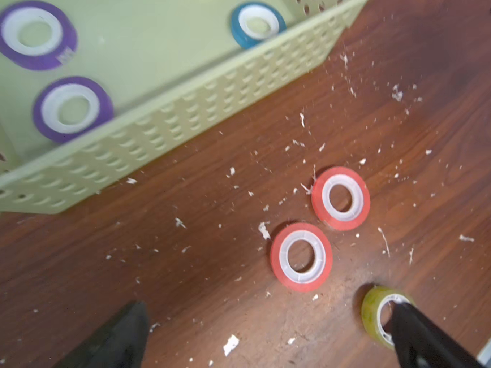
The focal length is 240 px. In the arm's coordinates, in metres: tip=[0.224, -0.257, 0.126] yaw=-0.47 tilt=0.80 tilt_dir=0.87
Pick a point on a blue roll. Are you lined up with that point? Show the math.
Blue roll: pixel (250, 10)
Going straight down, the gripper lands at: (241, 274)
Gap right in the image ≈ -0.001 m
Gap up in the image ≈ 0.236 m
Image right, in the arm's axes = (cos(yaw), sin(yaw)) = (cos(-0.47), sin(-0.47)) = (0.892, -0.453)
Image up, in the arm's axes = (-sin(yaw), cos(yaw)) = (0.453, 0.892)
Move = gap right * image right + gap up * image up = -0.001 * (0.892, -0.453) + 0.236 * (0.453, 0.892) = (0.106, 0.211) m
Target = tip + move = (0.224, -0.257) + (0.106, 0.211) = (0.330, -0.046) m
Length of the move = sqrt(0.106^2 + 0.211^2) = 0.236 m
Lined up (within 0.02 m)? 0.236 >= 0.02, so no
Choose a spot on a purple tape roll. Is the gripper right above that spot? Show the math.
Purple tape roll: pixel (43, 57)
Going straight down, the gripper lands at: (241, 274)
Gap right in the image ≈ -0.166 m
Gap up in the image ≈ 0.158 m
Image right, in the arm's axes = (cos(yaw), sin(yaw)) = (cos(-0.47), sin(-0.47)) = (0.892, -0.453)
Image up, in the arm's axes = (-sin(yaw), cos(yaw)) = (0.453, 0.892)
Move = gap right * image right + gap up * image up = -0.166 * (0.892, -0.453) + 0.158 * (0.453, 0.892) = (-0.076, 0.216) m
Target = tip + move = (0.224, -0.257) + (-0.076, 0.216) = (0.148, -0.041) m
Length of the move = sqrt((-0.076)^2 + 0.216^2) = 0.229 m
Lined up (within 0.02 m)? 0.229 >= 0.02, so no
